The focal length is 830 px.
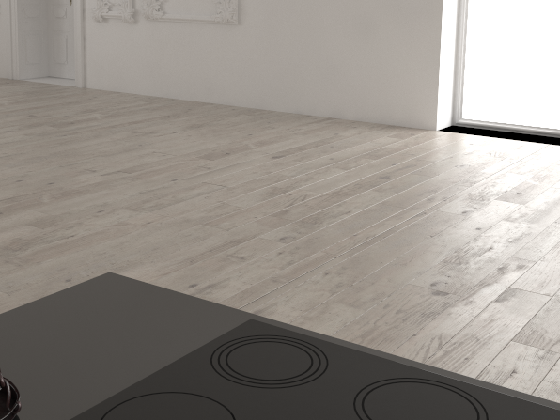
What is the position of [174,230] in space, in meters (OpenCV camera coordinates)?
(-0.65, 0.12, 5.13)

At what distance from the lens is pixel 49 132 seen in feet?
26.7

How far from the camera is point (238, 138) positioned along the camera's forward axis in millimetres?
8062

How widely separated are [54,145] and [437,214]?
3.73 meters

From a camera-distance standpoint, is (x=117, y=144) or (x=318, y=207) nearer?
(x=318, y=207)

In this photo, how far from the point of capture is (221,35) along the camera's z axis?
9.98m

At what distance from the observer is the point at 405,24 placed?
8.64m

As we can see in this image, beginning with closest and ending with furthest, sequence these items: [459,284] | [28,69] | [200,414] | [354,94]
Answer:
[200,414] < [459,284] < [354,94] < [28,69]

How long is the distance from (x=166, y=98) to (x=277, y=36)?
1904mm

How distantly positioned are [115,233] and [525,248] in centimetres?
243

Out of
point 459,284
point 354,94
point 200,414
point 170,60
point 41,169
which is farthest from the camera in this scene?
point 170,60

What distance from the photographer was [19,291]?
410cm

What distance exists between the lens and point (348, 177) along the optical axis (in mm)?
6598

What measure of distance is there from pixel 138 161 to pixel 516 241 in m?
3.29

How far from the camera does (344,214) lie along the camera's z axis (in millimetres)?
5558

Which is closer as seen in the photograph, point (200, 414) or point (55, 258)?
point (200, 414)

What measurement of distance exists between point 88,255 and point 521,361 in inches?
93.2

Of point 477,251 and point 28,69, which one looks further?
point 28,69

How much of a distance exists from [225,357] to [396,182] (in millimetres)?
5135

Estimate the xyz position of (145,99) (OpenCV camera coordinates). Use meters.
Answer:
(-1.73, -1.42, 10.52)

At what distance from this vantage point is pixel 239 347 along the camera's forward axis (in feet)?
4.84

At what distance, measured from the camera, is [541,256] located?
483cm

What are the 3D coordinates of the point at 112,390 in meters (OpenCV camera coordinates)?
(-0.26, 0.28, 1.33)
